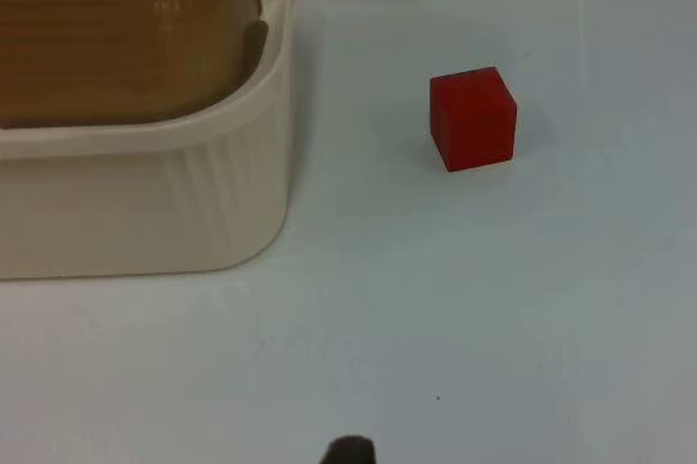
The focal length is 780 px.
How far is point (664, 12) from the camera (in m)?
0.687
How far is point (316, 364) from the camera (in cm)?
45.1
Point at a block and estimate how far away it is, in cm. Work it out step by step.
Location: (472, 117)
Edge pixels: (465, 72), (483, 167)
Span in pixels = √((483 − 465)² + (167 − 72)²) = 97 px
Physical span ≈ 6.7 cm
Distance from the camera = focal length × physical span ÷ span in pixels = 780 × 6.7 ÷ 97 = 53.9 cm
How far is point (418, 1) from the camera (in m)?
0.706
